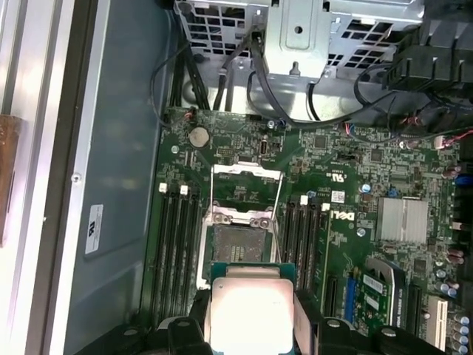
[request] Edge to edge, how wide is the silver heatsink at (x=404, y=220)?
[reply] 0.047 m
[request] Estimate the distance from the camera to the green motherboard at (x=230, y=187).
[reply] 0.296 m
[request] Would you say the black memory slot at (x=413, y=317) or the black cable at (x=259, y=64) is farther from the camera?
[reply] the black memory slot
